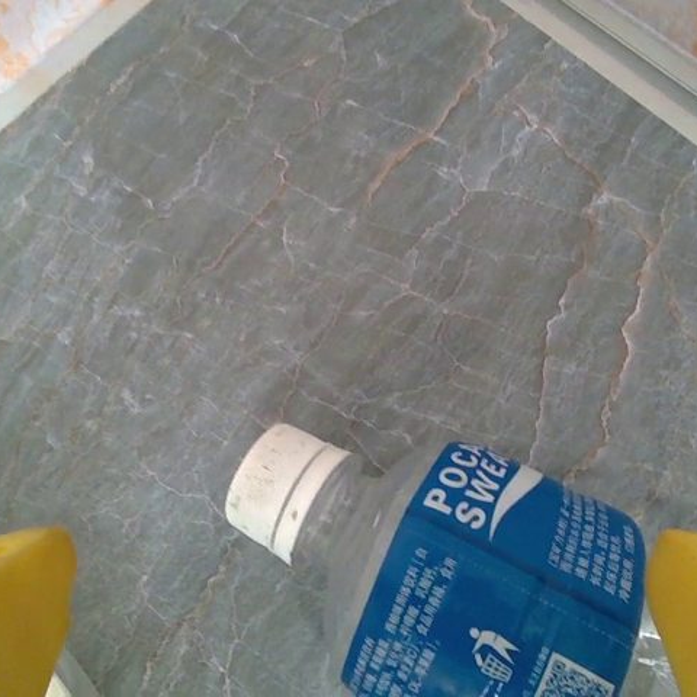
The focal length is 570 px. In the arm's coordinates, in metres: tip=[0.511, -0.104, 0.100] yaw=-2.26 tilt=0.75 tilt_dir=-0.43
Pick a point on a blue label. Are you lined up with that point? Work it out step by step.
Blue label: at (508, 588)
Where the gripper would land if lowered vertically: (385, 548)
Gap right in the picture ≈ 0.024 m
Gap up in the picture ≈ -0.007 m
Picture right, in the arm's axes = (cos(yaw), sin(yaw)) = (cos(-2.26), sin(-2.26)) = (-0.636, -0.772)
Picture up, in the arm's axes = (-sin(yaw), cos(yaw)) = (0.772, -0.636)
Move = gap right × picture right + gap up × picture up = 0.024 × (-0.636, -0.772) + (-0.007) × (0.772, -0.636) = (-0.021, -0.014) m
Goal = tip + move = (0.511, -0.104) + (-0.021, -0.014) = (0.490, -0.118) m
Distance to move = √((-0.021)² + (-0.014)²) = 0.025 m
Lined up (within 0.02 m)? 0.025 ≥ 0.02, so no
